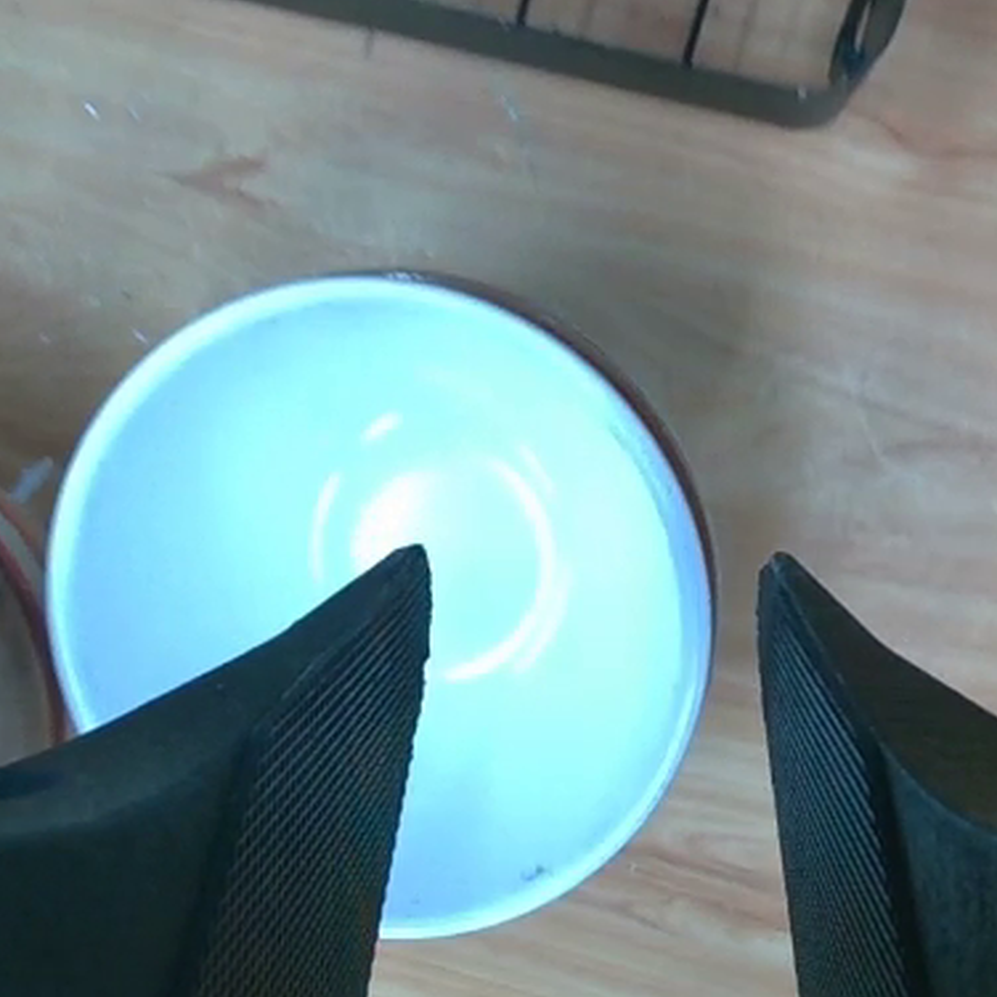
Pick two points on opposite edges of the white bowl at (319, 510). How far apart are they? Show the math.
Actual size ≈ 11.6 cm
Edge pixels: (114, 388), (677, 772)
Apparent size = sqrt((677 - 114)^2 + (772 - 388)^2) = 681 px
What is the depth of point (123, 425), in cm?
19.7
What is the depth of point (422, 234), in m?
0.267
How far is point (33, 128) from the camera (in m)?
0.272
